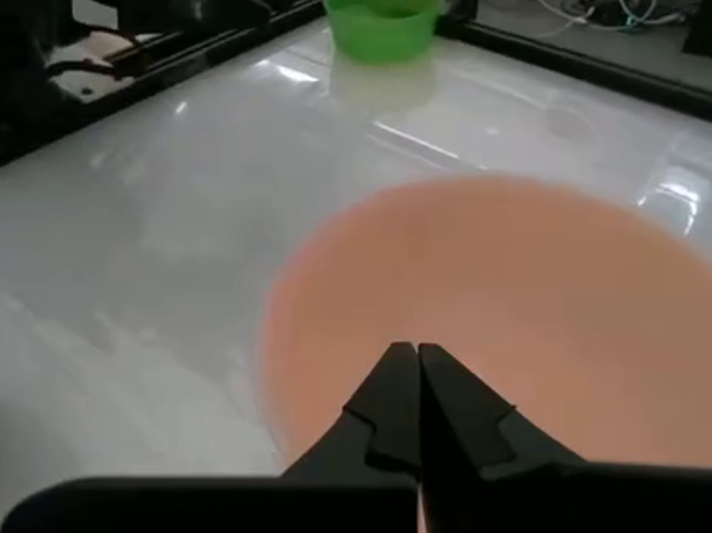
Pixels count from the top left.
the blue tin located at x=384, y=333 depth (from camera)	not in the image
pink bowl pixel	x=516, y=325
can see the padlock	N
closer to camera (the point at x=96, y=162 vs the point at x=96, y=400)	the point at x=96, y=400
